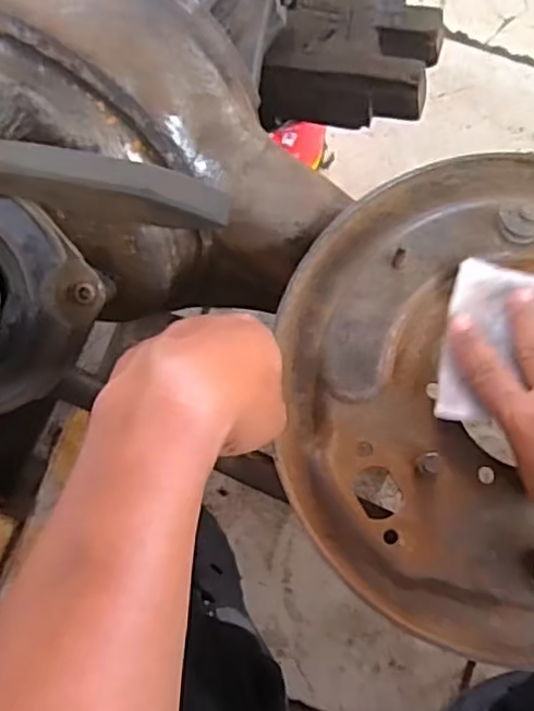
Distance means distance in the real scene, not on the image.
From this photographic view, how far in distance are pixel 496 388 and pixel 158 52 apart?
0.261 m

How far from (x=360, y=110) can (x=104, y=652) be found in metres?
0.533

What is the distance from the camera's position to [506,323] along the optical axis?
0.403m

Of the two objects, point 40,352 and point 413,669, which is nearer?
point 40,352

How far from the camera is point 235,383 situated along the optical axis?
276 mm

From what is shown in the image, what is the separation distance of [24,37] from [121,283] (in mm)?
150

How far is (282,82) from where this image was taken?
2.062ft

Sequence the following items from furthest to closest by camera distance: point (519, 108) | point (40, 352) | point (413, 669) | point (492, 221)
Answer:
point (519, 108) > point (413, 669) > point (492, 221) > point (40, 352)

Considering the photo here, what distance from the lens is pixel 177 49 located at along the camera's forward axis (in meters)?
0.400

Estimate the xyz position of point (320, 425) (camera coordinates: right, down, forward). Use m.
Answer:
(0.032, 0.043, 0.393)

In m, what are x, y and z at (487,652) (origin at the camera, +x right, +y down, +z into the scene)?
(0.122, 0.166, 0.359)

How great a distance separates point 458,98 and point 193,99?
1.745 ft

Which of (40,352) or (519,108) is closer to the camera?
(40,352)

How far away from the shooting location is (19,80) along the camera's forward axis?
1.236 ft

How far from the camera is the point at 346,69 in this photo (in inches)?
23.95

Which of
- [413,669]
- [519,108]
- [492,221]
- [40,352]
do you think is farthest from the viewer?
[519,108]

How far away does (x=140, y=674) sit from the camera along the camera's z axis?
0.226m

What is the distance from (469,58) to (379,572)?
2.306 feet

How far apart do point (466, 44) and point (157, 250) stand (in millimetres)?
613

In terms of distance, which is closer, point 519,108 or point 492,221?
point 492,221

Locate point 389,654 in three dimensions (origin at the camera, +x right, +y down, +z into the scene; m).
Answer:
(0.128, 0.313, 0.675)

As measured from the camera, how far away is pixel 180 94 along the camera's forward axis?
39.9 centimetres

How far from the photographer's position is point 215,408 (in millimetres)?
266
